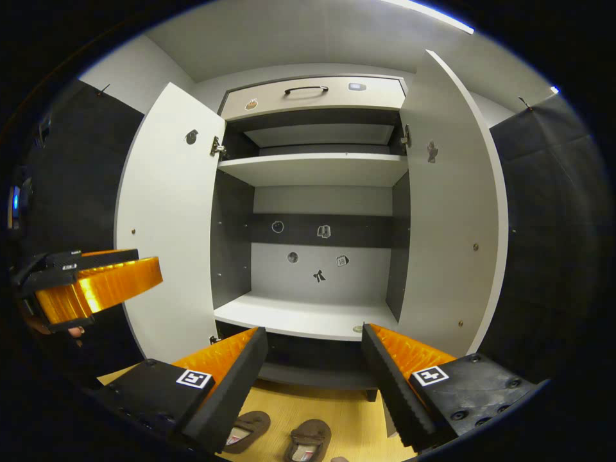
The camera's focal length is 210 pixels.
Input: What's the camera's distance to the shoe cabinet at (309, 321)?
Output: 19.0 inches
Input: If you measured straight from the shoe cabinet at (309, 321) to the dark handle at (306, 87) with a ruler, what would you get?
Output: 28.5 inches
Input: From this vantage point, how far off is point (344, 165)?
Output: 19.0 inches
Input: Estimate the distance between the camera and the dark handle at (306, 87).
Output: 17.2 inches
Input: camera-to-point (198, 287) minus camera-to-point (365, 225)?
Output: -10.1 inches
